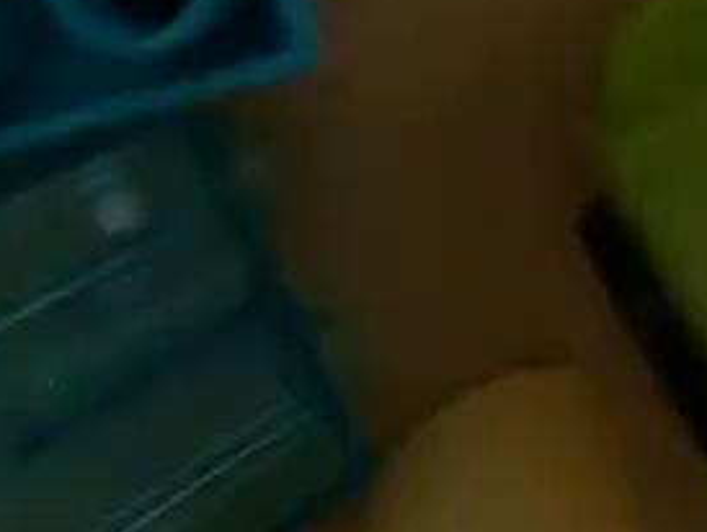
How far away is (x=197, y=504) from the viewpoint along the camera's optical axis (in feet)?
0.233

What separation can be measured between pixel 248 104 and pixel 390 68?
0.011m

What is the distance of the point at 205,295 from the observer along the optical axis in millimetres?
71

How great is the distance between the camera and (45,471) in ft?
0.220

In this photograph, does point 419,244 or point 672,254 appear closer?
point 672,254

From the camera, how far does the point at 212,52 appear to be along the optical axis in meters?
0.062

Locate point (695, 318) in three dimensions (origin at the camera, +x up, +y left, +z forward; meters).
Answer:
(-0.003, -0.021, 0.060)

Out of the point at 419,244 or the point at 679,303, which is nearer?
the point at 679,303

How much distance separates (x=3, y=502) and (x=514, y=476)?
36 mm

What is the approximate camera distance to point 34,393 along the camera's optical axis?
0.219 ft

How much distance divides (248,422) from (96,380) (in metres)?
0.011

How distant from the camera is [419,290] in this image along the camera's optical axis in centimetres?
8.2

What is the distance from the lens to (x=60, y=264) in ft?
0.220

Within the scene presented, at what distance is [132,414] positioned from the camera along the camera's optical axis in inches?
2.72

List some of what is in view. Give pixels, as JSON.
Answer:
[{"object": "see-through blue block", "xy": [78, 424]}]

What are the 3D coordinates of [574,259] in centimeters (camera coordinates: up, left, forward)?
(0.0, -1.8, 8.1)
